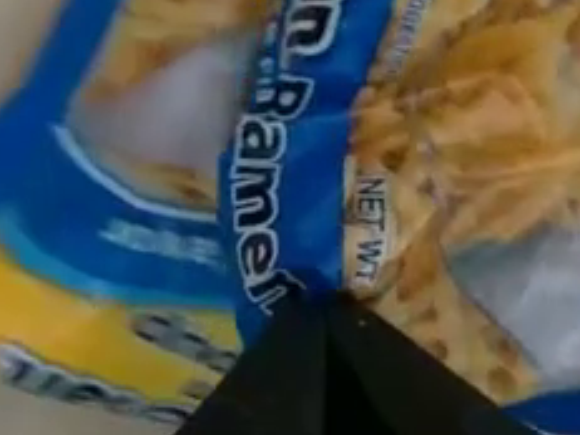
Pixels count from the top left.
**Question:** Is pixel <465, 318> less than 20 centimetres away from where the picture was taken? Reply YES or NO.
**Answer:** YES

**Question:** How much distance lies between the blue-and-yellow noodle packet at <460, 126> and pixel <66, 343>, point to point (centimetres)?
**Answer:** 7.8 centimetres

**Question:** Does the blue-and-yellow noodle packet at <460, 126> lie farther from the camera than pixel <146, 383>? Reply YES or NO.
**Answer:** NO

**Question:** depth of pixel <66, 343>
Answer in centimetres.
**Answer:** 14.4 centimetres

